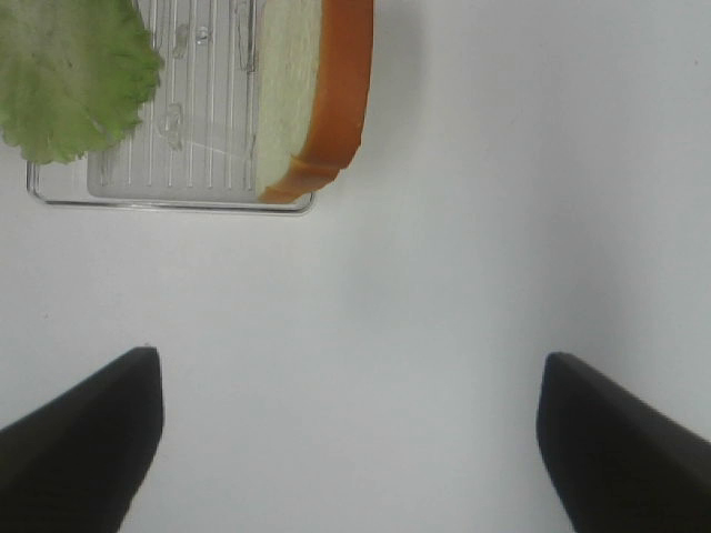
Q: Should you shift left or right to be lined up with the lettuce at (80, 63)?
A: To line up with the lettuce at (80, 63), the gripper must shift left.
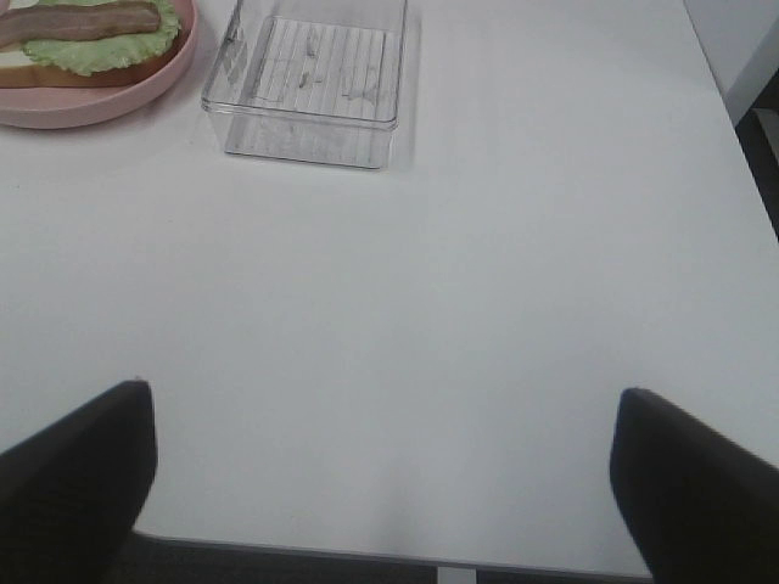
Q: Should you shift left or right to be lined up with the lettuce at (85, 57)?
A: To line up with the lettuce at (85, 57), the gripper must shift left.
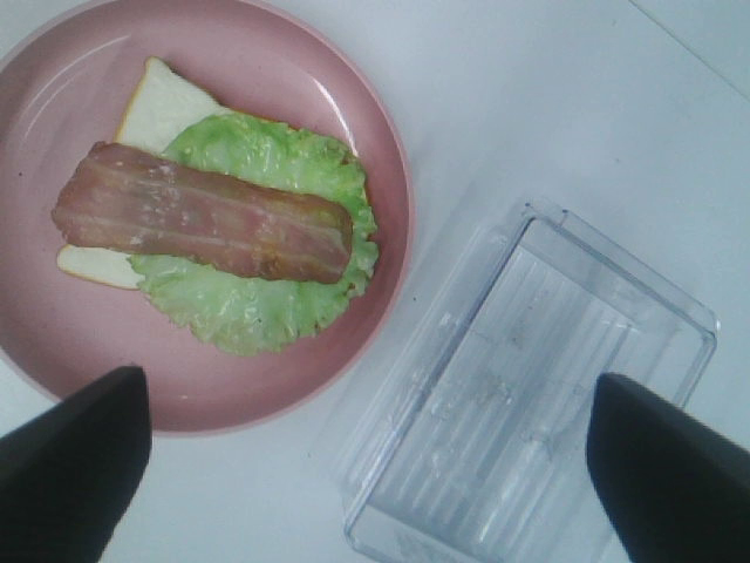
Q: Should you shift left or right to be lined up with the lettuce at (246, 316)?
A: To line up with the lettuce at (246, 316), the gripper must shift left.
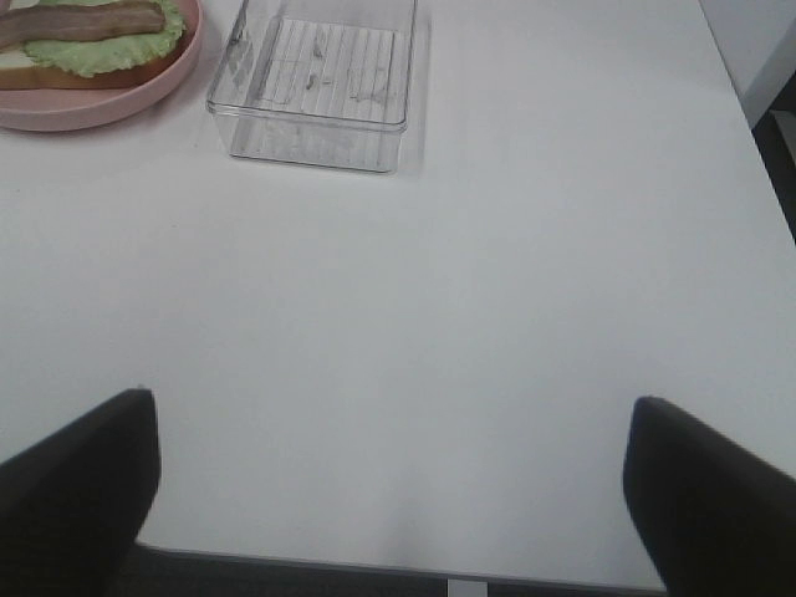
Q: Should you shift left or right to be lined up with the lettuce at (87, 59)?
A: To line up with the lettuce at (87, 59), the gripper must shift left.
